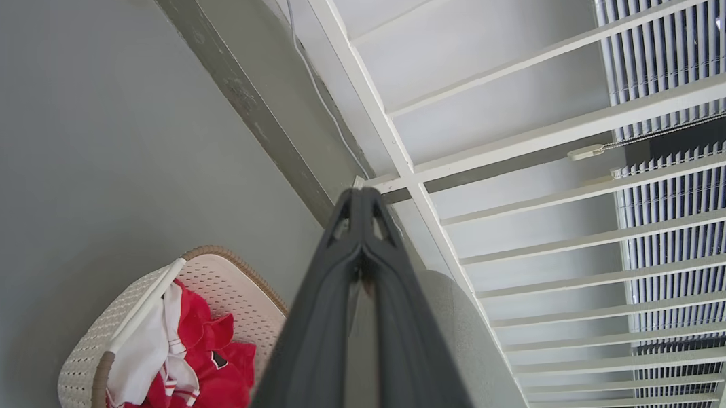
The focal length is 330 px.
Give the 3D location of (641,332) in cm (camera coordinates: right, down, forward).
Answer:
(95.0, 43.9, 116.6)

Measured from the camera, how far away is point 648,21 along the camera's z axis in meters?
0.656

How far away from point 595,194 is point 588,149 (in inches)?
4.70

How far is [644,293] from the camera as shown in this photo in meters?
1.085

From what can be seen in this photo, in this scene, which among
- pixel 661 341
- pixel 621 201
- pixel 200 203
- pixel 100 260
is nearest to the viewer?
pixel 100 260

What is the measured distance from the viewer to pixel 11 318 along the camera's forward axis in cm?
32.4

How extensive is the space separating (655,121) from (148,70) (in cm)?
111.7

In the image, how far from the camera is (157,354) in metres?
0.394

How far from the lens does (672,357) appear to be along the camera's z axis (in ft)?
3.845

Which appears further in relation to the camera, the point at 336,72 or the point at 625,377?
the point at 625,377

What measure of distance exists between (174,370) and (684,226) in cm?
118.9

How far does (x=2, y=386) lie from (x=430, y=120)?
105.7cm

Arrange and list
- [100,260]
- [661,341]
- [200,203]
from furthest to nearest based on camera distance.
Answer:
[661,341]
[200,203]
[100,260]

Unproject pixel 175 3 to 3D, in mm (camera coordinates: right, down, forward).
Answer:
(-347, -372, 564)

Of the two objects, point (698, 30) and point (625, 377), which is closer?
point (698, 30)

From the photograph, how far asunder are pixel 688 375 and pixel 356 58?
159.6 centimetres

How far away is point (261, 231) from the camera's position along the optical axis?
69.1 cm

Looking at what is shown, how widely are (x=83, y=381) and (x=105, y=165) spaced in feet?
0.943

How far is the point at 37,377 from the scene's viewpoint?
33.5 cm

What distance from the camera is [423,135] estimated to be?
3.613 ft

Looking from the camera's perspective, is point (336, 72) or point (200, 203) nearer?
point (200, 203)

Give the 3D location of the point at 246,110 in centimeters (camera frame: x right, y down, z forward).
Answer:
(-25.3, -20.2, 69.4)

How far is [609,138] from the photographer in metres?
0.853
